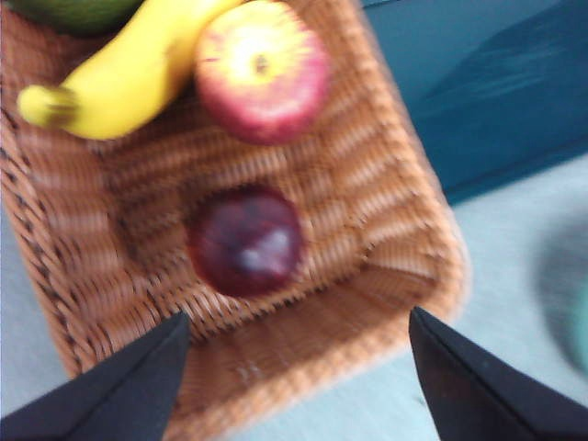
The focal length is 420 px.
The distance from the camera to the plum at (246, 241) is nineteen centimetres.
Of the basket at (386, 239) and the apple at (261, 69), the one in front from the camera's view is the apple.
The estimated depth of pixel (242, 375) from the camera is twenty centimetres.
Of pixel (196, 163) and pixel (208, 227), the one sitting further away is pixel (196, 163).
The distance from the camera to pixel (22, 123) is twenty centimetres.
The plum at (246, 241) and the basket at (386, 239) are ten centimetres apart.
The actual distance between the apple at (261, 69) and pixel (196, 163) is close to eight centimetres.
